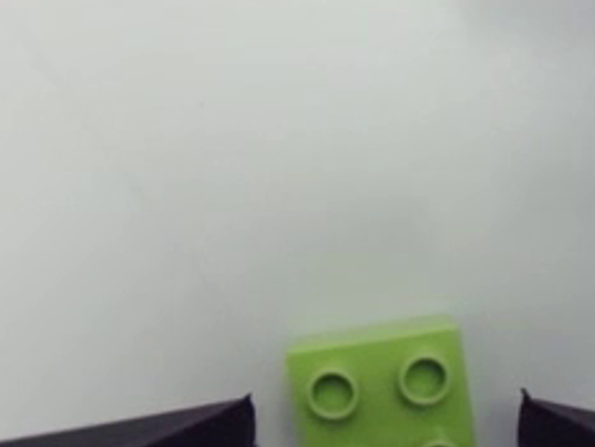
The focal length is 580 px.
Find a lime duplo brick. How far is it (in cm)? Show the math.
Location: (386, 392)
Opposite edges: (293, 424), (468, 400)
Apparent span = sqrt((468 - 293)^2 + (424 - 400)^2) = 177 px
Actual span ≈ 3.2 cm
Depth = focal length * actual span / apparent span = 580 * 3.2 / 177 = 10.5 cm
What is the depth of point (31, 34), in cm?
11.7
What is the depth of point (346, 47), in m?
0.118
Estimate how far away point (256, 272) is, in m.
0.120
